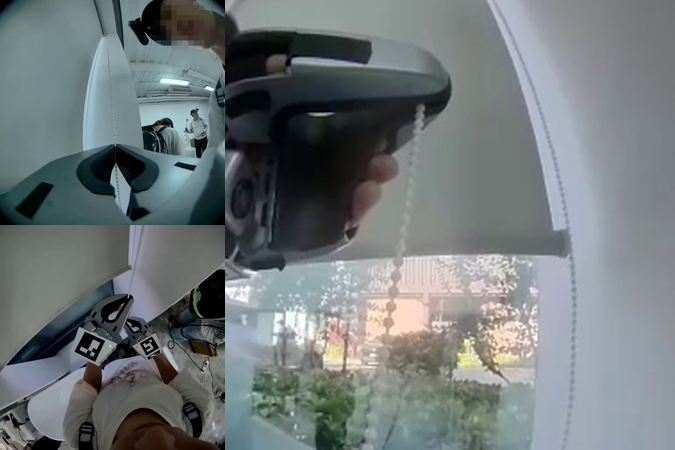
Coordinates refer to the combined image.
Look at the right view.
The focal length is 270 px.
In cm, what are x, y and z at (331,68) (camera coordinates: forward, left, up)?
(11.2, 4.7, 7.2)

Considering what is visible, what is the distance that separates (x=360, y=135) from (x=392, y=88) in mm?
29

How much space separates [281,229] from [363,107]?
7.3cm

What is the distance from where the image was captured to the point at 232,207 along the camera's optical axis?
9.4 cm

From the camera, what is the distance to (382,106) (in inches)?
5.26

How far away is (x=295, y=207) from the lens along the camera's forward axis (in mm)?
126

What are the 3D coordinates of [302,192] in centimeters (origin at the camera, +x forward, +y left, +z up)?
(12.9, 7.3, 2.1)

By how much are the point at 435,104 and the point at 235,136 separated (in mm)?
100

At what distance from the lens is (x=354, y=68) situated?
0.380 ft

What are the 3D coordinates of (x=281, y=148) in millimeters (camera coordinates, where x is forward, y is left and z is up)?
(126, 83, 45)

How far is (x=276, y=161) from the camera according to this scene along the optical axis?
12.5 cm

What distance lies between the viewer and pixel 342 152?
0.138 metres

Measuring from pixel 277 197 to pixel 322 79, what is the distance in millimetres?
61

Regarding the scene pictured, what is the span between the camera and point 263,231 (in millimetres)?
117

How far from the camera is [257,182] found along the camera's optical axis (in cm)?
11.5

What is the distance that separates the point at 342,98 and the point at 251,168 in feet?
0.172

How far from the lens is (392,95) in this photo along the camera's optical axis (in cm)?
12.9
